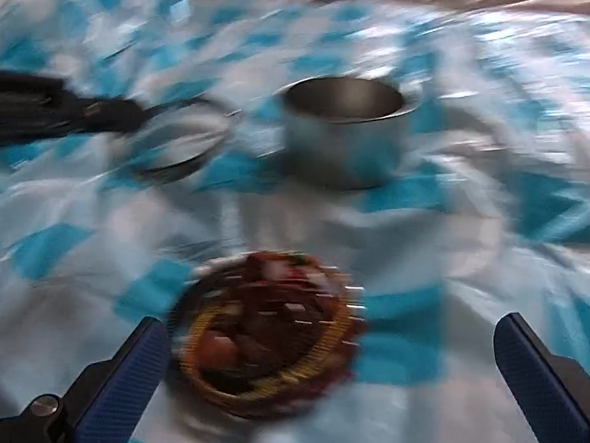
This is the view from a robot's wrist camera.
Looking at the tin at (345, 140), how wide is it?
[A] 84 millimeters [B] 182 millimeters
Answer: [A] 84 millimeters
